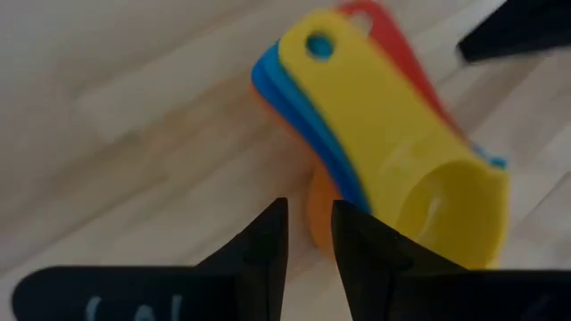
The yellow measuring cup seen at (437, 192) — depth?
about 5.4 in

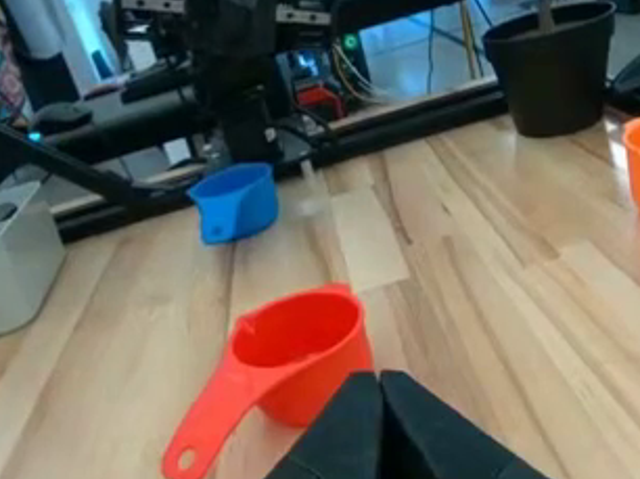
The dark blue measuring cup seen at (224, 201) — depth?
about 23.5 in

